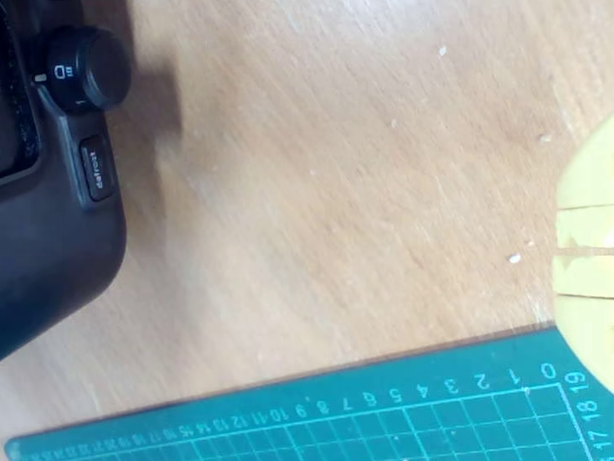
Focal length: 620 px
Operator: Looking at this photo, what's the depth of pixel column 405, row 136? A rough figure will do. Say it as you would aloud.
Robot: eleven inches
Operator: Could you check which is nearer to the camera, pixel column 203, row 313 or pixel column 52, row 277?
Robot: pixel column 52, row 277
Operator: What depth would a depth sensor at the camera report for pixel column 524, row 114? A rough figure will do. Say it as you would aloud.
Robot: ten inches
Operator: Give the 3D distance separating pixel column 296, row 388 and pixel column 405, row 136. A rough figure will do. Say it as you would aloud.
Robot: six inches
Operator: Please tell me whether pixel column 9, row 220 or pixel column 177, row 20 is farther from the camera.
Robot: pixel column 177, row 20
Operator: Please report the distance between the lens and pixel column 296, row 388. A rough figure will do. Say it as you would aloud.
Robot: thirteen inches
